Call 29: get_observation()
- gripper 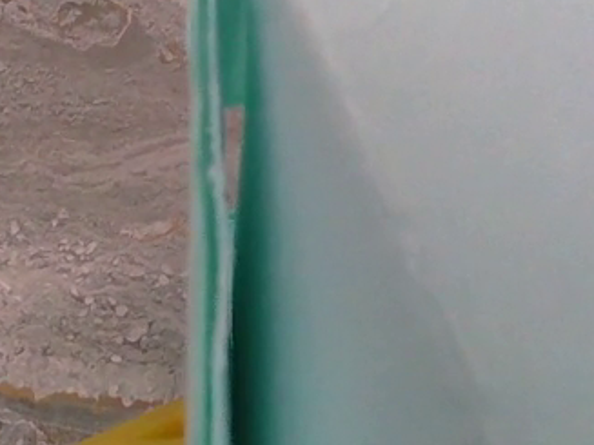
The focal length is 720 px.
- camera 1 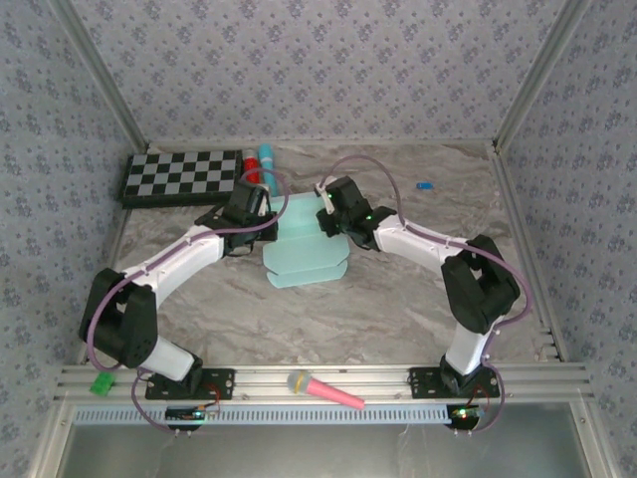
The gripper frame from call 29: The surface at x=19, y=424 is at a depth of 19.1 centimeters.
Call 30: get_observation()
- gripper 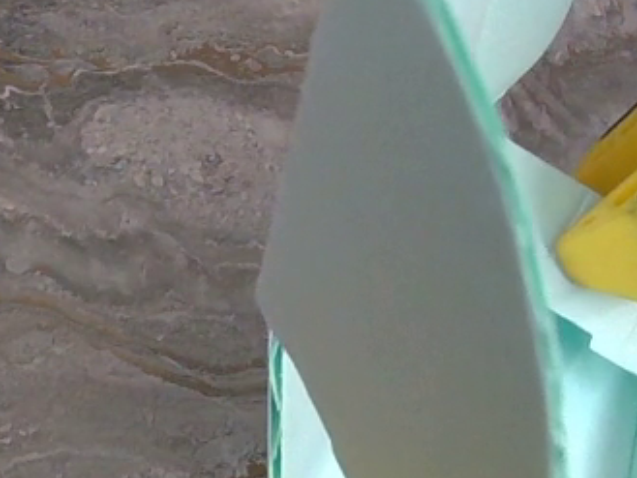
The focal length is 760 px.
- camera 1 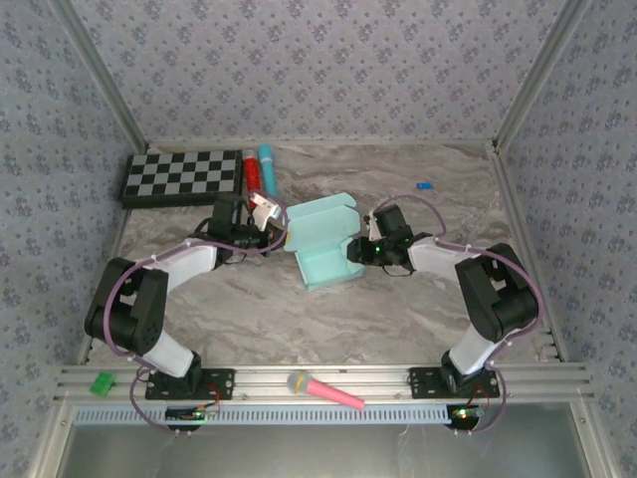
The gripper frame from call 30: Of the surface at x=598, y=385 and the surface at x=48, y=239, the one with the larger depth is the surface at x=598, y=385.
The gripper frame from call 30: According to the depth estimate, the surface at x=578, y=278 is 22.7 centimeters from the camera.
